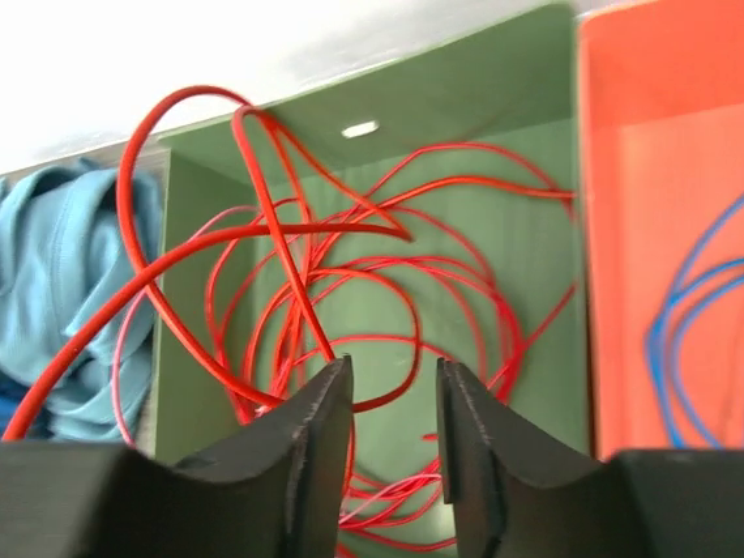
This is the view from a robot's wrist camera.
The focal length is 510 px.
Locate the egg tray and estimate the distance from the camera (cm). I don't see an egg tray.
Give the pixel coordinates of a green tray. column 531, row 196
